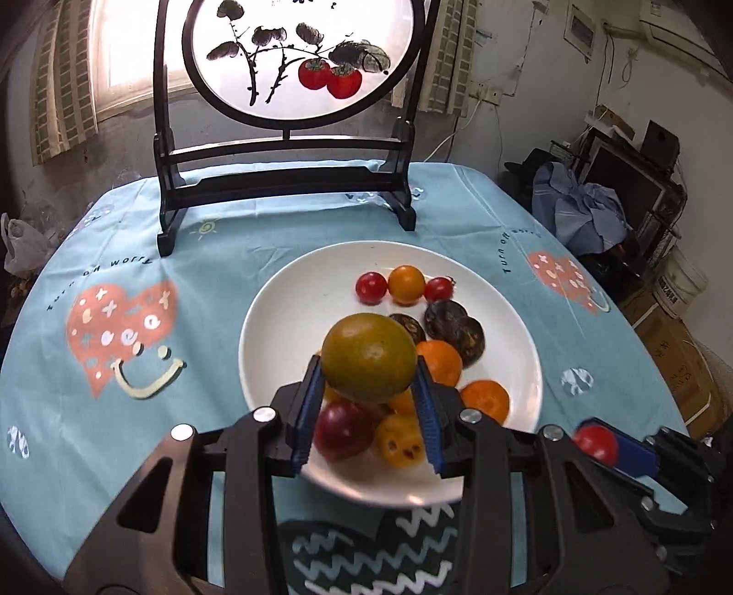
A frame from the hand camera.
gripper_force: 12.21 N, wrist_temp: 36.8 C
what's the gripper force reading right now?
The gripper force reads 12.21 N.
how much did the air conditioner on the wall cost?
Can't tell from the photo.
need distance pixel (x=242, y=239) to pixel (x=403, y=112)
(in centimeters)
approx 28.7 centimetres
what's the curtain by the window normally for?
Blocking light and giving privacy.
How far is pixel (x=403, y=112) from where the picture was taken (centimeters)?
It's roughly 35.1 centimetres from the lens.
distance from camera to the green-orange citrus at pixel (x=369, y=357) (centimeters)?
9.6 centimetres or so.
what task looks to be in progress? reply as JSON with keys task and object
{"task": "picking up or placing fruit at a plate", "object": "green-orange citrus fruit"}
